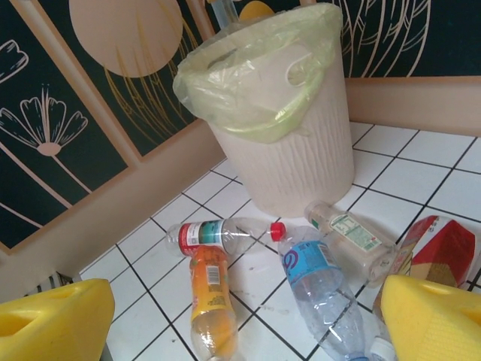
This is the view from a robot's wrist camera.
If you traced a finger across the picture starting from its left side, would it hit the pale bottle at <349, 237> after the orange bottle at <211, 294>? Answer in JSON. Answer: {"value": "yes"}
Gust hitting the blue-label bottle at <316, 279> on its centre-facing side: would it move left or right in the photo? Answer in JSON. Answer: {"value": "right"}
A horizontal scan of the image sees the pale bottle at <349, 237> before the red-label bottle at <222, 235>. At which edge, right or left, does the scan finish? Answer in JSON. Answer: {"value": "left"}
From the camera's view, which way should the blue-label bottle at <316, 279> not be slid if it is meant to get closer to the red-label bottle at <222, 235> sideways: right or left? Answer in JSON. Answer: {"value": "right"}
